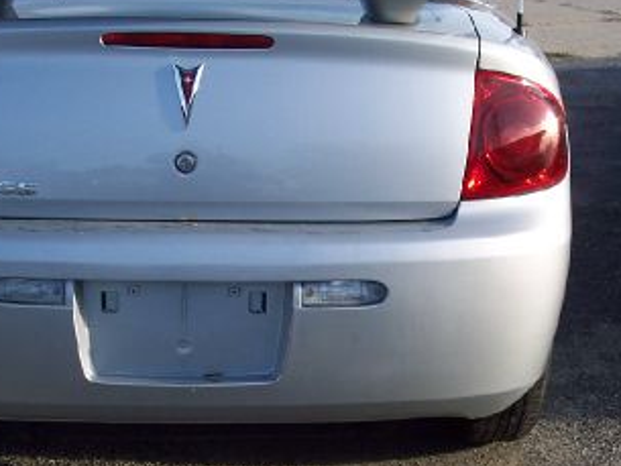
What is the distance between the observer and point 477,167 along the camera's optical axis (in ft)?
10.9

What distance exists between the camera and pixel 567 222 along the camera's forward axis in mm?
3460

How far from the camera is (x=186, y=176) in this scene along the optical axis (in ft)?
10.4

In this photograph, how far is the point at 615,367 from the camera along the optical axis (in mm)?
4685

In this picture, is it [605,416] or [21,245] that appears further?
[605,416]

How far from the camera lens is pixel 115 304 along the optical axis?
10.5 feet

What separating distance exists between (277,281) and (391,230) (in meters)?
0.29

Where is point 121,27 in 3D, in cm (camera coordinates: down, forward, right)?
(-46, 322, -42)

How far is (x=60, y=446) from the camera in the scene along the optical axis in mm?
3390

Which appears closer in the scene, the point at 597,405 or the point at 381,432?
the point at 381,432

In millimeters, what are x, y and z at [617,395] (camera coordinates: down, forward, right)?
(499, 4460, 943)

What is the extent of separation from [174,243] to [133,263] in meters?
0.10

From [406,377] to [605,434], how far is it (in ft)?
3.69

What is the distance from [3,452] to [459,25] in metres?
1.51

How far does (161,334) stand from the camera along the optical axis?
10.5ft

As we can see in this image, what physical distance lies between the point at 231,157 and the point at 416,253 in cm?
46

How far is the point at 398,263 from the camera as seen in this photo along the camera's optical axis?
319 cm

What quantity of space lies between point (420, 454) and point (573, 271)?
2231 mm

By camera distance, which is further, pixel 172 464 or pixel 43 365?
pixel 172 464

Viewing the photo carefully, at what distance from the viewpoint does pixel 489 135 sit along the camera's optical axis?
3.33m

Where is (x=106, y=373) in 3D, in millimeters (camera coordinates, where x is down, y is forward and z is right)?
(312, 3216, -452)
